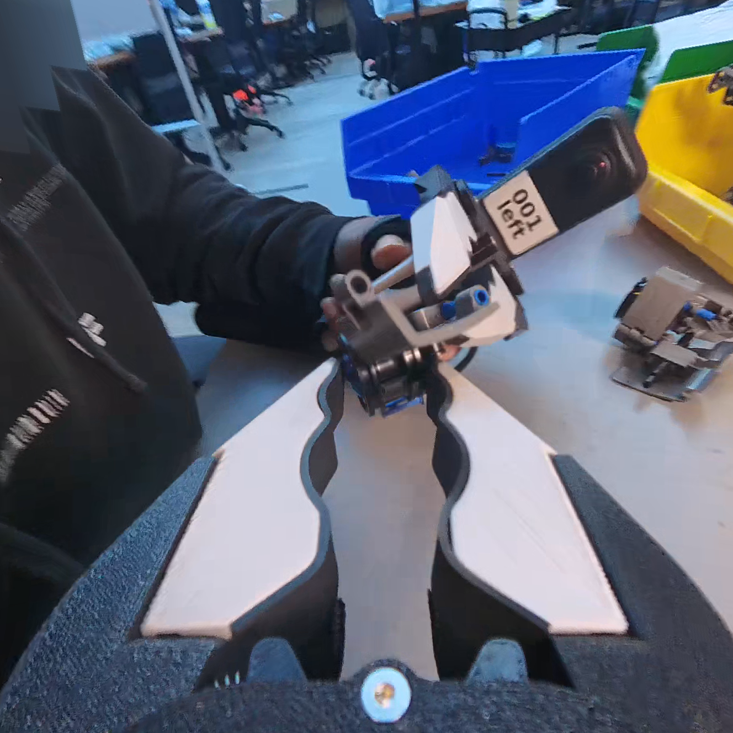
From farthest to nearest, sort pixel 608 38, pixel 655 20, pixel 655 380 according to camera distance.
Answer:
pixel 655 20 → pixel 608 38 → pixel 655 380

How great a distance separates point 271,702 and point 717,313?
315 millimetres

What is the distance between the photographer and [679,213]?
34.3 centimetres

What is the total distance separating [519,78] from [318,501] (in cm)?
69.3

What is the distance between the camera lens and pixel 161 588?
2.60 inches

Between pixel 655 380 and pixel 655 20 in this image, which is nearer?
pixel 655 380

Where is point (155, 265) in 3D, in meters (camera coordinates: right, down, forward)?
(-0.160, -0.073, 0.360)

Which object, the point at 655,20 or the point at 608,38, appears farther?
the point at 655,20

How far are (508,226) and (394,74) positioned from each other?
11.038 feet

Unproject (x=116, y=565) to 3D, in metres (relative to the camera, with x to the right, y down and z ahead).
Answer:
(-0.040, 0.032, 0.070)

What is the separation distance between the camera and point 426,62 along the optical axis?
2.77 m

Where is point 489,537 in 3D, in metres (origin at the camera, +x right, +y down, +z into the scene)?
(0.021, 0.030, 0.072)

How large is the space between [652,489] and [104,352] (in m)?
0.28

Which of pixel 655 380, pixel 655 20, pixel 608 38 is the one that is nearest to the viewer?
pixel 655 380

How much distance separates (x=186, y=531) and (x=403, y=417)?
21.3 centimetres

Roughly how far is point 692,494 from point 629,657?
191mm

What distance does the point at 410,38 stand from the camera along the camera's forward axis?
2700 mm

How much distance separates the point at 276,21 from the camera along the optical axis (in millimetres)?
5379

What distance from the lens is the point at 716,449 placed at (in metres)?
0.22

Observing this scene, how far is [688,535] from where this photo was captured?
18.4cm

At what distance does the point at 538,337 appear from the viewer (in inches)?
12.43

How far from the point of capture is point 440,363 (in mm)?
126
